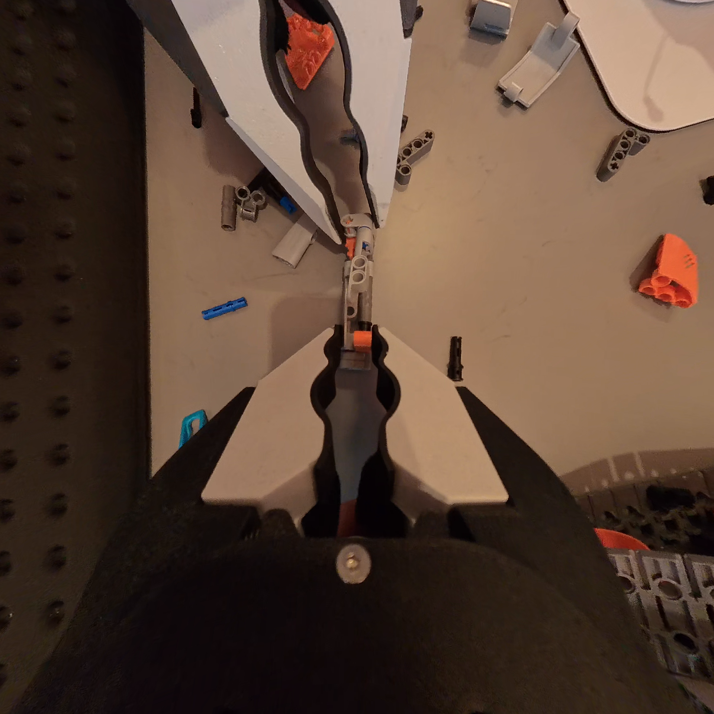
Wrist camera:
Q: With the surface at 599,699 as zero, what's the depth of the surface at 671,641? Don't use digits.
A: sixty-one millimetres
